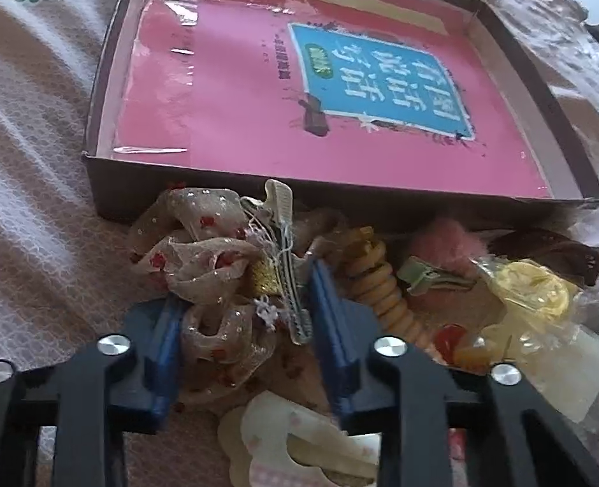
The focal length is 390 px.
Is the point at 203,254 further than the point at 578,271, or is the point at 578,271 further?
the point at 578,271

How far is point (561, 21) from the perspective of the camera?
0.51 m

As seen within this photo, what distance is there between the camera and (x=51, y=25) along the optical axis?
0.16m

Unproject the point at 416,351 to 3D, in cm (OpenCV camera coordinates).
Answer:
(2.6, 2.4, 8.2)

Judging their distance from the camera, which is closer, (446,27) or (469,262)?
(469,262)

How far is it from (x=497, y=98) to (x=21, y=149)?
1.063 ft

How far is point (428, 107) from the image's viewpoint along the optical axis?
0.752ft

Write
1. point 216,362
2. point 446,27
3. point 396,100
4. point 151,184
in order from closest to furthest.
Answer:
point 216,362, point 151,184, point 396,100, point 446,27

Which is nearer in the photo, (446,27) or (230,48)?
(230,48)

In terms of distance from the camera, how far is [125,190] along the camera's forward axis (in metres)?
0.12

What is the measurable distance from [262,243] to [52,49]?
149 millimetres

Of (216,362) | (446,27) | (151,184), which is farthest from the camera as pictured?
(446,27)

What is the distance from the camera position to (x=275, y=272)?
0.345ft

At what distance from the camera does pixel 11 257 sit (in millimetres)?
105

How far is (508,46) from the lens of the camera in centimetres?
27.9

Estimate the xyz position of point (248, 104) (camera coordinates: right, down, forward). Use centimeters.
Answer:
(-2.4, -6.7, 18.1)

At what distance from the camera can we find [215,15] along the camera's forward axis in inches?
8.01

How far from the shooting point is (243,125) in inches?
6.83

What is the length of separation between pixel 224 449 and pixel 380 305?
7.6 cm

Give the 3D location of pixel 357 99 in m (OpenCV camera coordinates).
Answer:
(0.033, -0.078, 0.207)

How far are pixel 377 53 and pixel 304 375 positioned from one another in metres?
0.21

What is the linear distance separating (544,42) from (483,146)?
0.957ft

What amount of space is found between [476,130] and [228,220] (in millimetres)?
208
